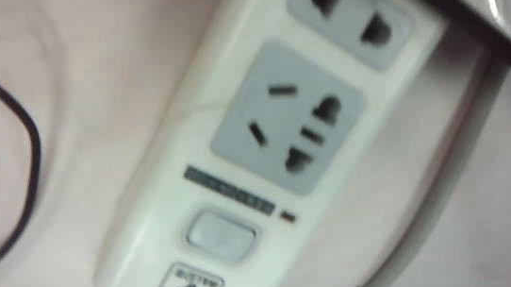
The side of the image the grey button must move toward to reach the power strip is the right.
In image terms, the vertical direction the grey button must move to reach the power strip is up.
